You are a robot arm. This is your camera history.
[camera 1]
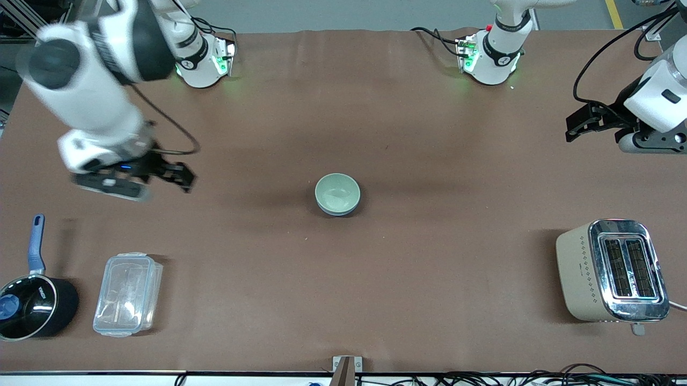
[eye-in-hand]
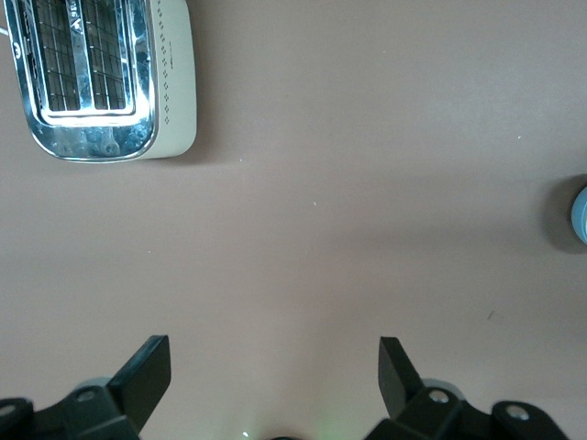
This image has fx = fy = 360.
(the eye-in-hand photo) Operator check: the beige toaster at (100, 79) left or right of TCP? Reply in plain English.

I'm going with left.

